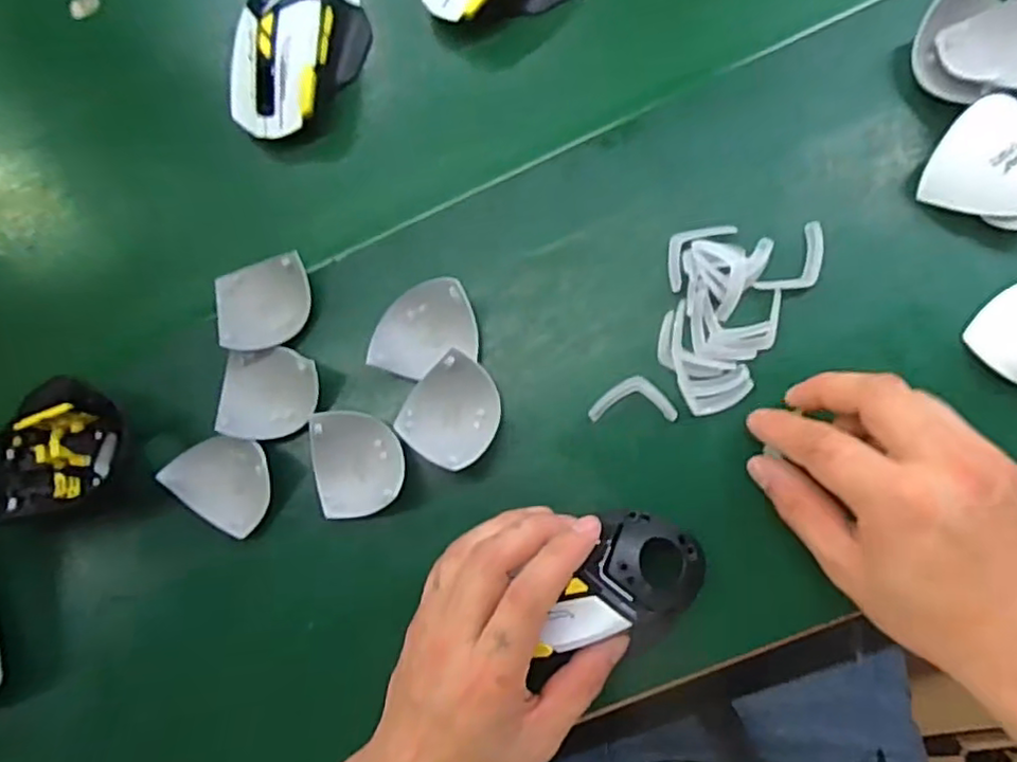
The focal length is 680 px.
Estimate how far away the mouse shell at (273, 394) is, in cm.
40.6
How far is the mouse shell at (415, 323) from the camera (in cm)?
38.9
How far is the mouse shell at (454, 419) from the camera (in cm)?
38.4
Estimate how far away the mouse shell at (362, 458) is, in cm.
38.8
